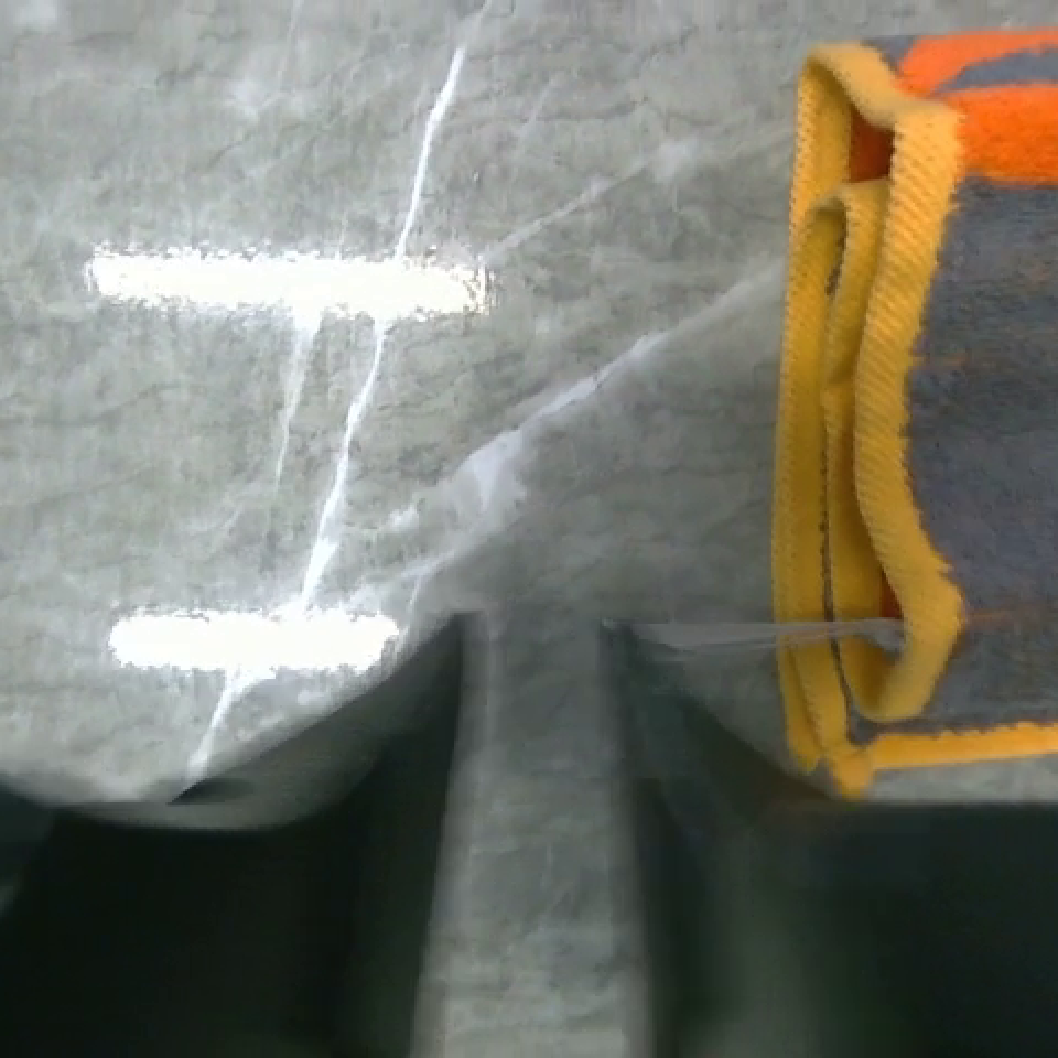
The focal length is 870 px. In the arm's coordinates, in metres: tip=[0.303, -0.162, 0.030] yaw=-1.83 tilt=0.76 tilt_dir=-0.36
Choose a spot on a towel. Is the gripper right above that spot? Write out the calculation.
Towel: pixel (1030, 452)
Spot straight below the gripper: (535, 614)
Gap right in the image ≈ 0.080 m
Gap up in the image ≈ 0.033 m
Image right, in the arm's axes = (cos(yaw), sin(yaw)) = (cos(-1.83), sin(-1.83)) = (-0.256, -0.967)
Image up, in the arm's axes = (-sin(yaw), cos(yaw)) = (0.967, -0.256)
Move = gap right × image right + gap up × image up = 0.080 × (-0.256, -0.967) + 0.033 × (0.967, -0.256) = (0.011, -0.086) m
New position = tip + move = (0.303, -0.162) + (0.011, -0.086) = (0.314, -0.248) m
Distance to move = √(0.011² + (-0.086)²) = 0.087 m
Lined up (within 0.02 m)? 0.087 ≥ 0.02, so no
